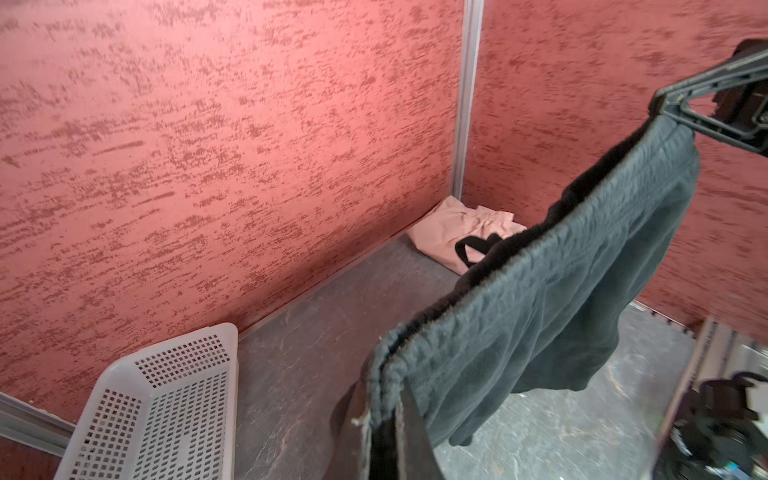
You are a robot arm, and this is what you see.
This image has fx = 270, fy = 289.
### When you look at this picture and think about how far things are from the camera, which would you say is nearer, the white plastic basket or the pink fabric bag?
The white plastic basket

